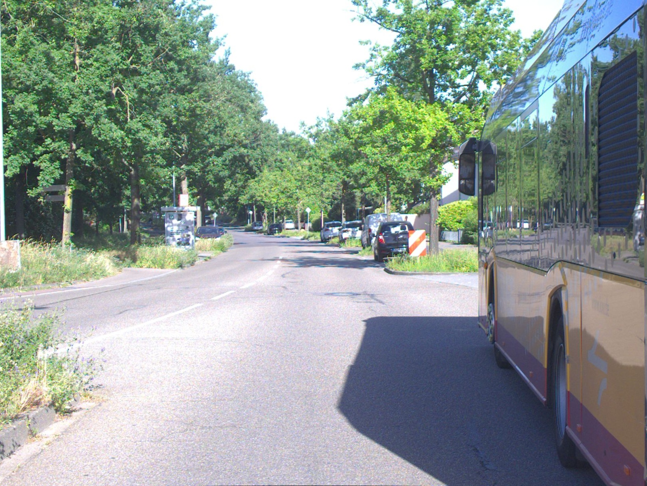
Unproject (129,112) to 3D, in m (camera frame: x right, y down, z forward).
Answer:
(-6.36, -4.24, 45.27)

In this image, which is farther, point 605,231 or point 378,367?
point 378,367

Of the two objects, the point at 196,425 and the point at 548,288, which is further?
the point at 196,425

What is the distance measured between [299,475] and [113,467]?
1.25 metres

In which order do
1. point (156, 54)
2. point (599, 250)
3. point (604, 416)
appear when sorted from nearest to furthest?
point (604, 416) < point (599, 250) < point (156, 54)

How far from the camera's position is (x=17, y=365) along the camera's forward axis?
9189 mm

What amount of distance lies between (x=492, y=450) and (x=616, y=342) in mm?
3043

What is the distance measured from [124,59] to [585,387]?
3544 centimetres

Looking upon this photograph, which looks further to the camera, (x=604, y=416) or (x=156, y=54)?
(x=156, y=54)

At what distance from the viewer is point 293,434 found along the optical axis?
1019 cm

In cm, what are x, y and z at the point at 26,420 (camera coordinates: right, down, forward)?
(-180, 107, 838)

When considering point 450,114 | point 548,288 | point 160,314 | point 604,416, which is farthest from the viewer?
point 450,114

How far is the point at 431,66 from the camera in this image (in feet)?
135

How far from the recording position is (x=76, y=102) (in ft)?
135

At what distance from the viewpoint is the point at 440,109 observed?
131 ft

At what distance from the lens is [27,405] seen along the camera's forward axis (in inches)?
391

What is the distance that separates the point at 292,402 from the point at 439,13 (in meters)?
29.3

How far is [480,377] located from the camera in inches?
547

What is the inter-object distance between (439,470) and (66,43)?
122ft

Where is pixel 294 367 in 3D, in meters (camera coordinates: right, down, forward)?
(-0.31, 1.31, 14.75)

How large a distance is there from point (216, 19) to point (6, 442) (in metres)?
45.2

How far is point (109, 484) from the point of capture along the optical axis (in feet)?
27.0

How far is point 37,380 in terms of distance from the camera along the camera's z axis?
9.05m
